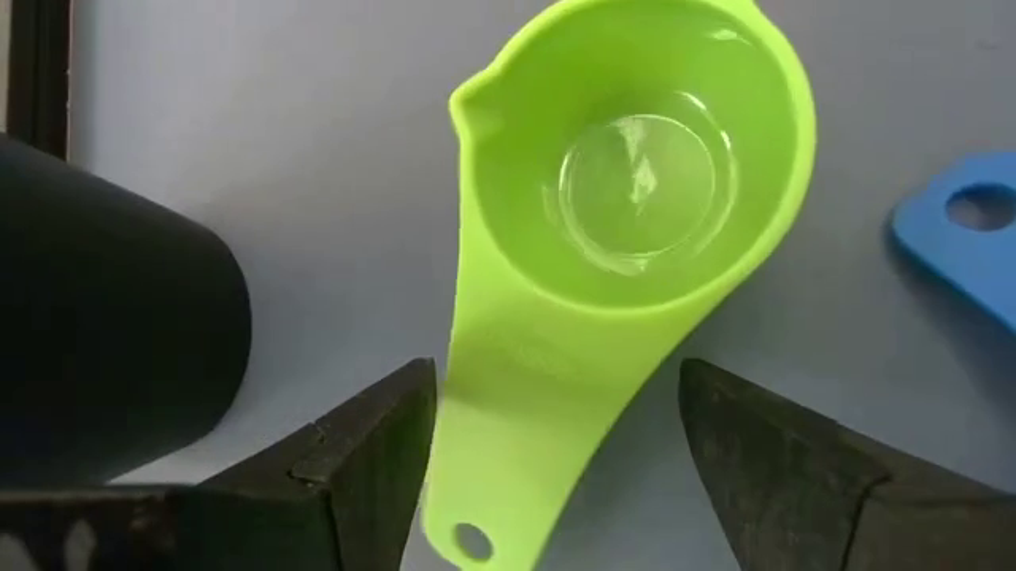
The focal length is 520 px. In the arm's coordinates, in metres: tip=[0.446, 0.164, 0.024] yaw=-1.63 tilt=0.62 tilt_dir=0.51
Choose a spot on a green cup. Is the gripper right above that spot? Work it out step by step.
Green cup: pixel (637, 175)
Where the gripper would land: (559, 379)
Gap right in the picture ≈ 0.016 m
Gap up in the picture ≈ 0.047 m
Picture right, in the arm's axes = (cos(yaw), sin(yaw)) = (cos(-1.63), sin(-1.63)) = (-0.059, -0.998)
Picture up, in the arm's axes = (-sin(yaw), cos(yaw)) = (0.998, -0.059)
Move = gap right × picture right + gap up × picture up = 0.016 × (-0.059, -0.998) + 0.047 × (0.998, -0.059) = (0.046, -0.019) m
Goal = tip + move = (0.446, 0.164) + (0.046, -0.019) = (0.492, 0.145) m
Length of the move = √(0.046² + (-0.019)²) = 0.050 m
Lined up (within 0.02 m)? 0.050 ≥ 0.02, so no
